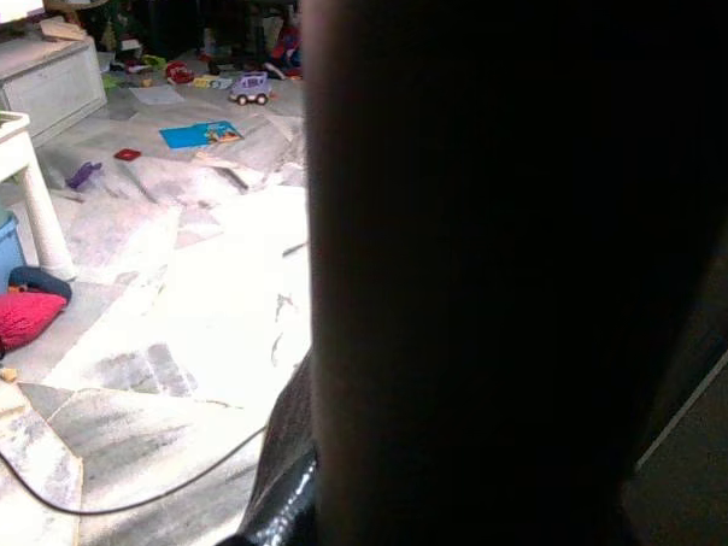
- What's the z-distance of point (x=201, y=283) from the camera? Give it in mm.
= 1240
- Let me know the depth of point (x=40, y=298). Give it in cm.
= 107.0
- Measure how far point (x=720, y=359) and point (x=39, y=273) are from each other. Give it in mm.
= 1291
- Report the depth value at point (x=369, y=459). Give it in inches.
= 2.5
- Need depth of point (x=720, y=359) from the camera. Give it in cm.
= 43.2
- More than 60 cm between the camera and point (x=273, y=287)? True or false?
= true
